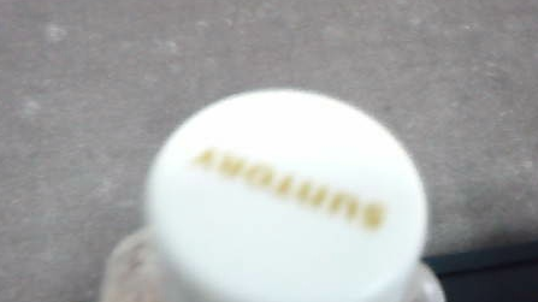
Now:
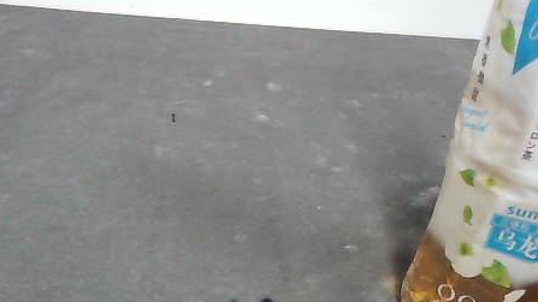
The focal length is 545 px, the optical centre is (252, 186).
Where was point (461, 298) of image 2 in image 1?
out of view
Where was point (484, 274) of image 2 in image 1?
out of view
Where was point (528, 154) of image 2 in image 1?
out of view
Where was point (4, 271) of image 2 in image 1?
out of view
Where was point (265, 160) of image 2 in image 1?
[25, 208]
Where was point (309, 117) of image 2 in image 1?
[103, 96]
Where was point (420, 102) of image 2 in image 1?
[263, 32]
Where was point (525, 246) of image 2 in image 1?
out of view
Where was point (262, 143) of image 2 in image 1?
[26, 170]
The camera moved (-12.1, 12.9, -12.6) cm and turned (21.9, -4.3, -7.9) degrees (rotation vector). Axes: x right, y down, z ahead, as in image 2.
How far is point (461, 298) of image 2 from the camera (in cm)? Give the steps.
Same point in image 1: out of view, so can't triangulate
Depth by eye ≈ 24.5 cm
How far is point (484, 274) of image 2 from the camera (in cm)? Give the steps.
Same point in image 1: out of view, so can't triangulate
Depth by eye ≈ 23.2 cm
